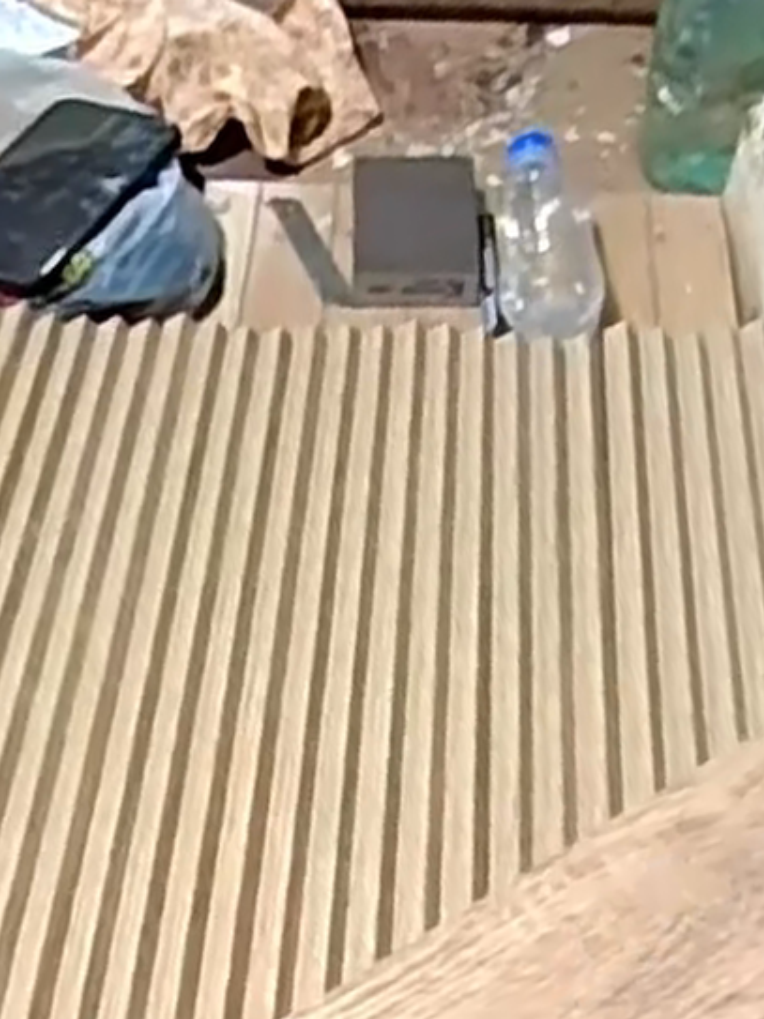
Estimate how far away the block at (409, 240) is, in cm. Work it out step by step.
Opposite edges: (416, 156), (416, 306)
Real span ≈ 8.3 cm
Span in pixels = 306 - 156 = 150 px
Focal length ≈ 1500 px
Depth = focal length * real span / span in pixels = 1500 * 8.3 / 150 = 83.0 cm
